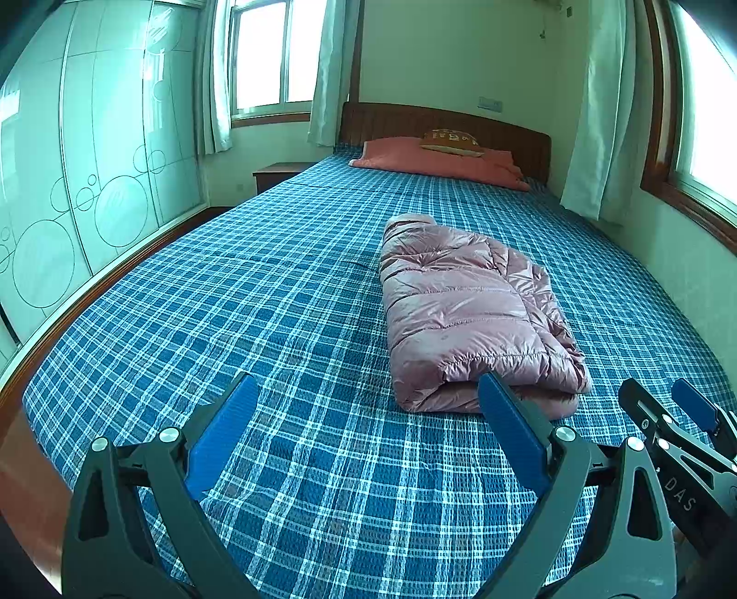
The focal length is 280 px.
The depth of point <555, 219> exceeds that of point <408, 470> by 748 millimeters.
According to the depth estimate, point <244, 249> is 573 millimeters from the camera.
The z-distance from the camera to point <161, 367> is 305 millimeters.
